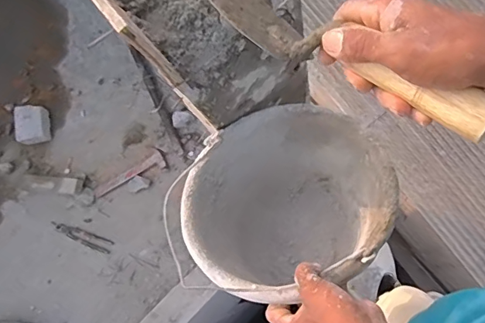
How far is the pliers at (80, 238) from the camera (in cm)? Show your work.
Opposite edges: (52, 221), (112, 244)
Real span parallel to the image plane ≈ 23.0 cm
Span in pixels = √((112 − 52)² + (244 − 221)²) = 64 px
Focal length ≈ 470 px
Distance = focal length × real span ÷ span in pixels = 470 × 23.0 ÷ 64 = 168.9 cm
